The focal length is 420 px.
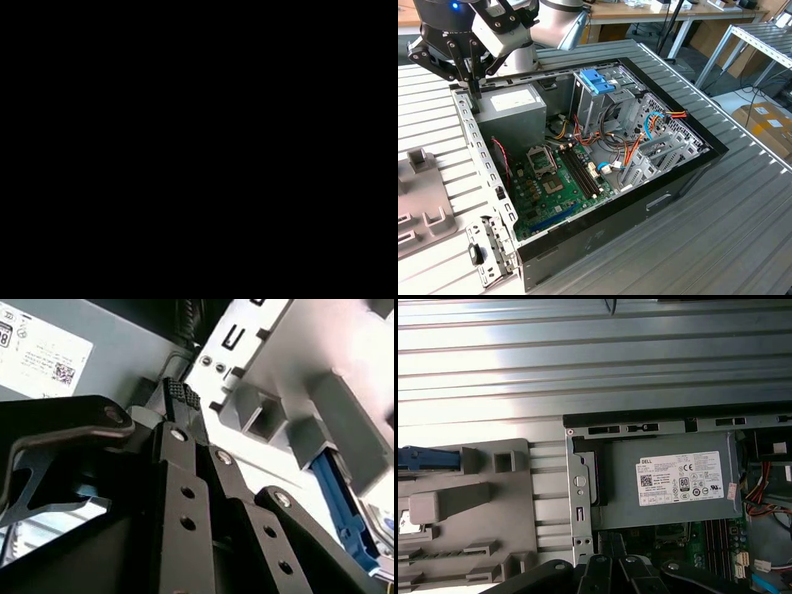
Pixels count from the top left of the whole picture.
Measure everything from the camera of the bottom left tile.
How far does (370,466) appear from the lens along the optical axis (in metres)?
0.28

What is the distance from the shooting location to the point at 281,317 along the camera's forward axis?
35.4cm

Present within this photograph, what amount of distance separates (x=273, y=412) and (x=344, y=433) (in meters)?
0.07

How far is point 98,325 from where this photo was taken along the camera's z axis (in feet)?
0.63

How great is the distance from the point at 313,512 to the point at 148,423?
38.6 cm

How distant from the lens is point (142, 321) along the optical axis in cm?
20.1

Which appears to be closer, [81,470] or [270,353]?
[81,470]

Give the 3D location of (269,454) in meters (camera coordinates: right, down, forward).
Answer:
(0.072, 0.007, 0.437)

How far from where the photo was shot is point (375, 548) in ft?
0.97

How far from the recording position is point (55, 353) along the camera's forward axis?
0.20 meters

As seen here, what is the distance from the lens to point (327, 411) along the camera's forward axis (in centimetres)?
36.1

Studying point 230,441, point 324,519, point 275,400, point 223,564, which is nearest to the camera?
point 223,564

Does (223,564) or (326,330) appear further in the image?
(326,330)

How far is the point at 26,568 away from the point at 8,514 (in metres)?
0.03

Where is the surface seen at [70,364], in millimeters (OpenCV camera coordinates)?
(-63, -41, 203)

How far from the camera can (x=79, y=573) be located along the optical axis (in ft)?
0.23

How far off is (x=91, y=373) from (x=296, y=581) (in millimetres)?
154
